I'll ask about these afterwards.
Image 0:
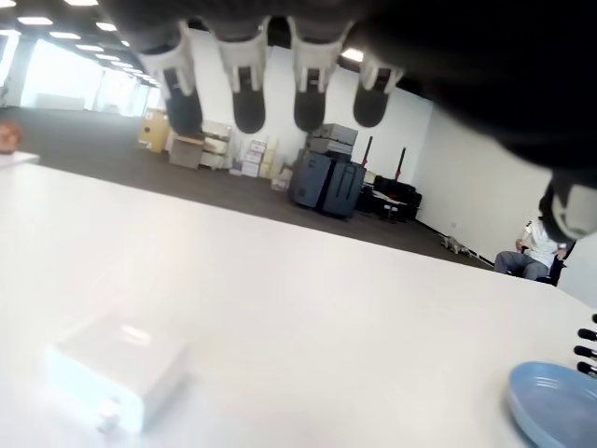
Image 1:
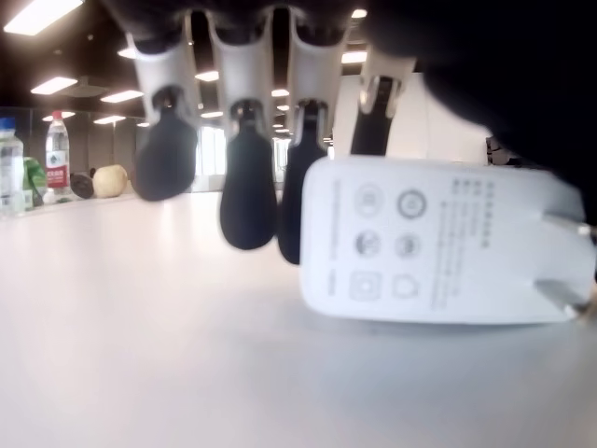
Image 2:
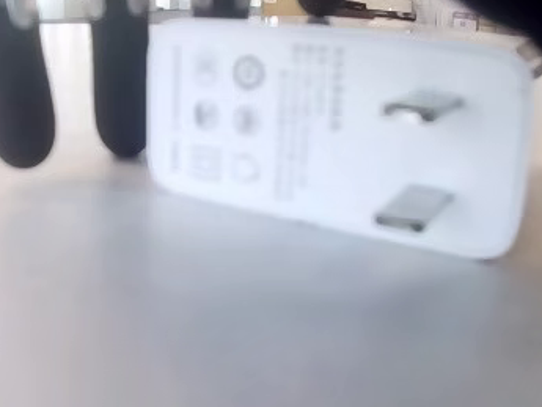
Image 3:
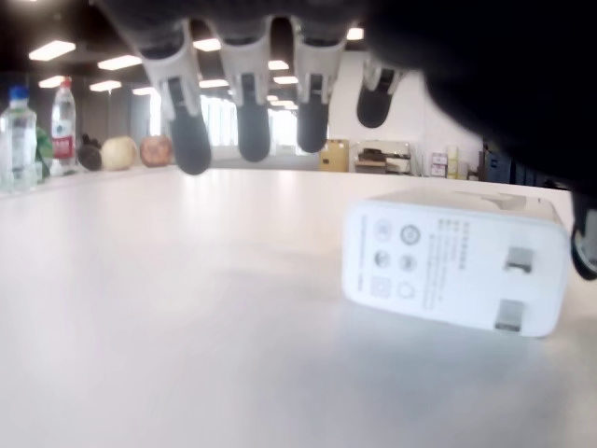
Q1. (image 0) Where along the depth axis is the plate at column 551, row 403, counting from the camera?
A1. 25.1 cm

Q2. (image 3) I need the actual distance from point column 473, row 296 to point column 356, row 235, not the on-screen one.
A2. 3.8 cm

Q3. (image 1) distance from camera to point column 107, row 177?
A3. 70.5 cm

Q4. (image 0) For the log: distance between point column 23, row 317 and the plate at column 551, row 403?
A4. 43.0 cm

